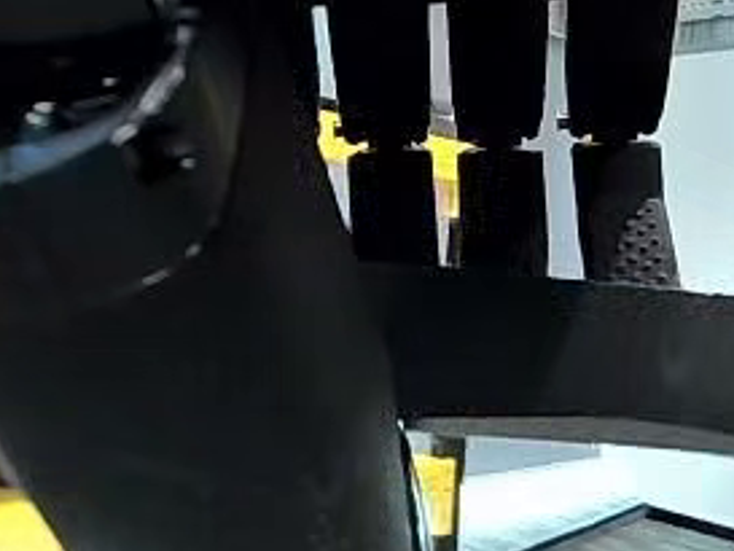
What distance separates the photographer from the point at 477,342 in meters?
0.09

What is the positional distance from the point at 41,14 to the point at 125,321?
0.02 metres

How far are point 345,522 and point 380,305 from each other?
23mm

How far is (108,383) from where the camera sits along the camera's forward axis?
2.59 inches

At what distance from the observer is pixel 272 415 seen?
0.231ft

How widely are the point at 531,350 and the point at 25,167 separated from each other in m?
0.06

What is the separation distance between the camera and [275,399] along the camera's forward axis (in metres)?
0.07

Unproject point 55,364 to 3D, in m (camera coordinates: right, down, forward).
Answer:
(-0.024, 0.007, 0.065)

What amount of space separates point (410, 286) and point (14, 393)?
40mm

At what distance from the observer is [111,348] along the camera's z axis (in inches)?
2.51

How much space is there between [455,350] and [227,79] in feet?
0.14

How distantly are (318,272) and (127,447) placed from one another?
21 mm

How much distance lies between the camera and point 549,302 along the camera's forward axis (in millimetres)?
88

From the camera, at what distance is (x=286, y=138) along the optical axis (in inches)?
2.53

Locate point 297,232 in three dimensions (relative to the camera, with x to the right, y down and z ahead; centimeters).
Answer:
(-0.6, -0.4, 6.7)

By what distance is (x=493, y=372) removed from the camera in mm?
88

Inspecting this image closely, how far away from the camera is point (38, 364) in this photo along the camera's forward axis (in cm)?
6.5

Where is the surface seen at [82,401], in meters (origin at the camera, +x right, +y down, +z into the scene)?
(-0.022, 0.010, 0.067)
